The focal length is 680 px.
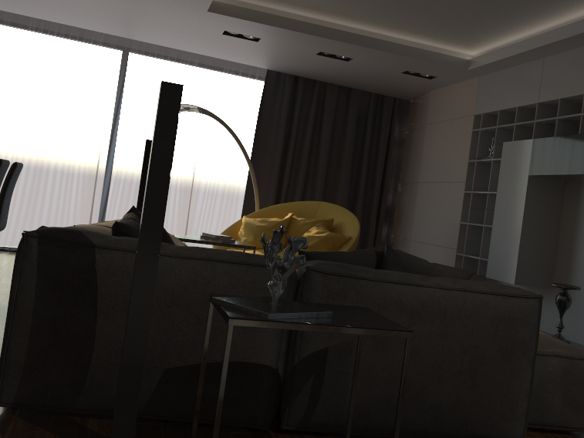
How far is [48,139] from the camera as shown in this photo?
793cm

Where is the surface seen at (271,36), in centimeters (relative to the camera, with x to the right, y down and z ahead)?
(-19, -175, 653)

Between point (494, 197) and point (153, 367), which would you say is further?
point (494, 197)

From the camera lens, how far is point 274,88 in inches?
330

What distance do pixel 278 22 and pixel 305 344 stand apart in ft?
13.5

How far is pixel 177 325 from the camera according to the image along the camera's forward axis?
2.67 m

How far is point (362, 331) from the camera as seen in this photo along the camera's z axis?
2.15 m

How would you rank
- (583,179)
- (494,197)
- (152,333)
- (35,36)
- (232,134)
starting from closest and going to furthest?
(152,333), (583,179), (494,197), (232,134), (35,36)

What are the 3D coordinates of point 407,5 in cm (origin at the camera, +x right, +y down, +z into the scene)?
(95, -177, 549)

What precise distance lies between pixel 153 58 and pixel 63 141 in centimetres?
140

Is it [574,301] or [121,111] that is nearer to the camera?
[574,301]

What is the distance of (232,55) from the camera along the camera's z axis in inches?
304

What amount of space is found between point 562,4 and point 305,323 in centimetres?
391

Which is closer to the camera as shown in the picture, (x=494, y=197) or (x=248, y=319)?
(x=248, y=319)

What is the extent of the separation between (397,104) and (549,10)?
3.86 meters

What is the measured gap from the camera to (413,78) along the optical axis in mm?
7382

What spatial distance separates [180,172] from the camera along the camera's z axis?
8.44 m

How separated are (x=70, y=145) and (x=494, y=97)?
4.73m

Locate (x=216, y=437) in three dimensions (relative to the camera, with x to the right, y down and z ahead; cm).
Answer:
(-22, 64, 206)

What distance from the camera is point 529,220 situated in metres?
5.74

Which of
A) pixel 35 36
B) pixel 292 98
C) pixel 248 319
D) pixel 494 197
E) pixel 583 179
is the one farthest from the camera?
pixel 292 98

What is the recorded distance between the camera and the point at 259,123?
27.3ft

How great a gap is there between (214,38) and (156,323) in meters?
4.87
